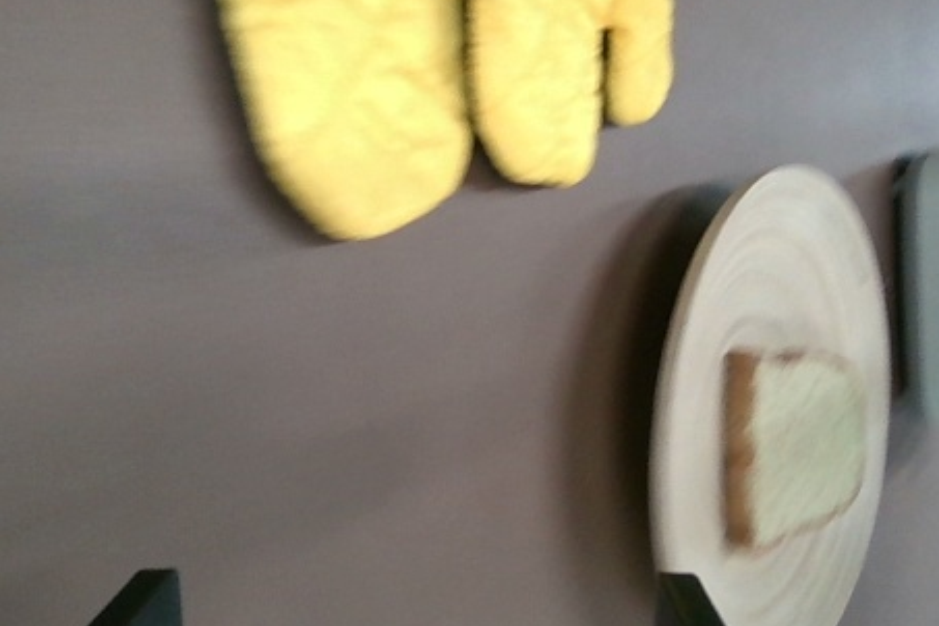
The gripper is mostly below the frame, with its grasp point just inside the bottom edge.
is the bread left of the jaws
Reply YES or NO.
NO.
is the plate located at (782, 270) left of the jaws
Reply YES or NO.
NO.
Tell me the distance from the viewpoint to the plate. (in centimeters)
49.0 cm.
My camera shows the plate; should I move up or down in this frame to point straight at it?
Up, toward the plate.
